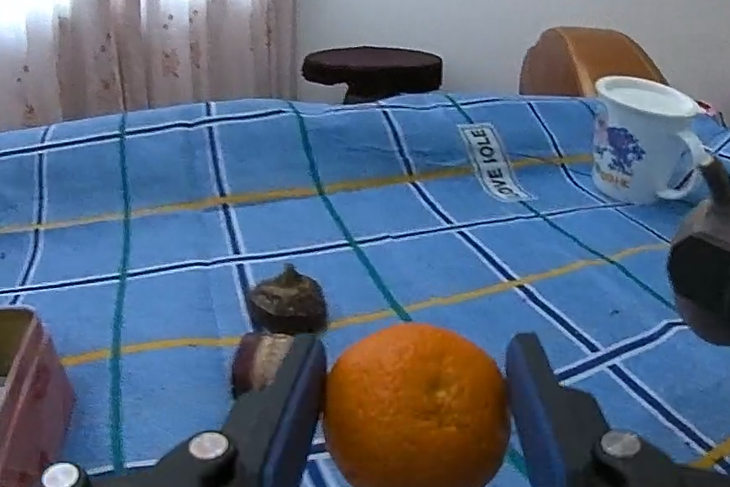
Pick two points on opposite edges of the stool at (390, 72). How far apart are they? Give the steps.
Actual span ~ 56.8 cm
Endpoints: (305, 79), (441, 68)
Span in pixels = sqrt((441 - 305)**2 + (79 - 68)**2) = 136 px
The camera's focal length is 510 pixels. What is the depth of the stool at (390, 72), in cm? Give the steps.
Depth = focal length * actual span / span in pixels = 510 * 56.8 / 136 = 213.0 cm
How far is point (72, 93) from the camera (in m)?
1.144
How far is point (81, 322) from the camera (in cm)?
24.3
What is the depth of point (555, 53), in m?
1.532
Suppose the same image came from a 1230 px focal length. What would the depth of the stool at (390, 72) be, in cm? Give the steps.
Depth = focal length * actual span / span in pixels = 1230 * 56.8 / 136 = 513.7 cm
